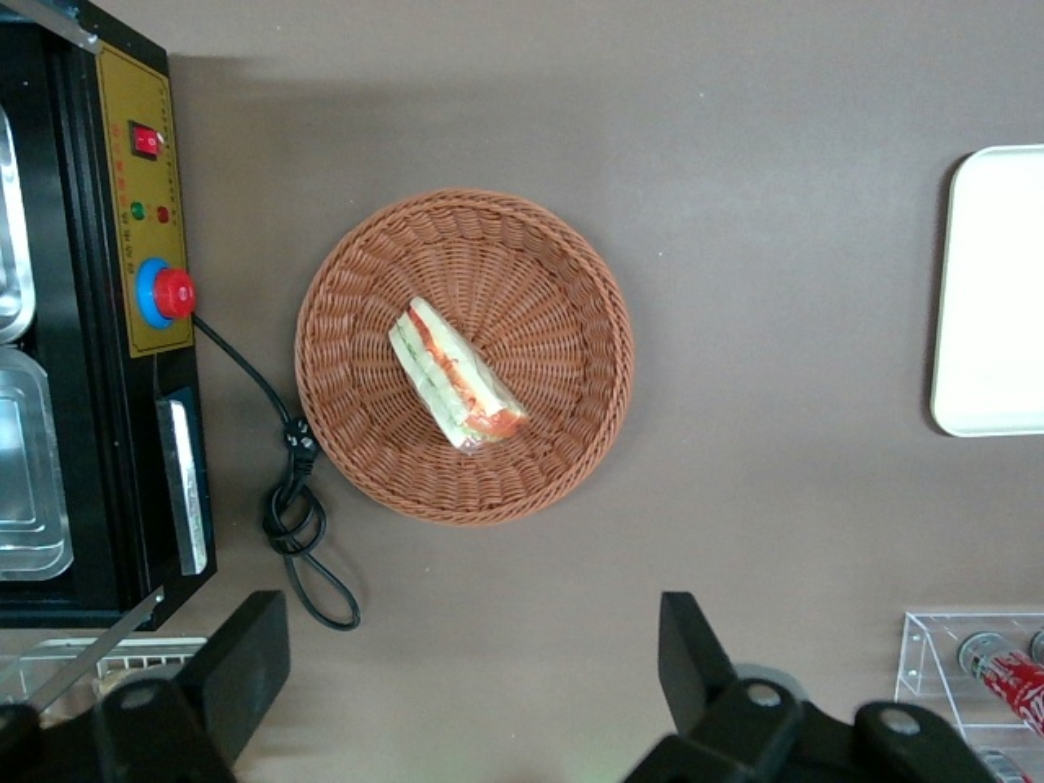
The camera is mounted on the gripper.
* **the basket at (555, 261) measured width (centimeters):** 29.1
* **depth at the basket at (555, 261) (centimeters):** 55.1
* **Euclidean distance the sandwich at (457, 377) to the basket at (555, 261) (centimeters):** 13.9
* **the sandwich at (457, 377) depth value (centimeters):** 50.2
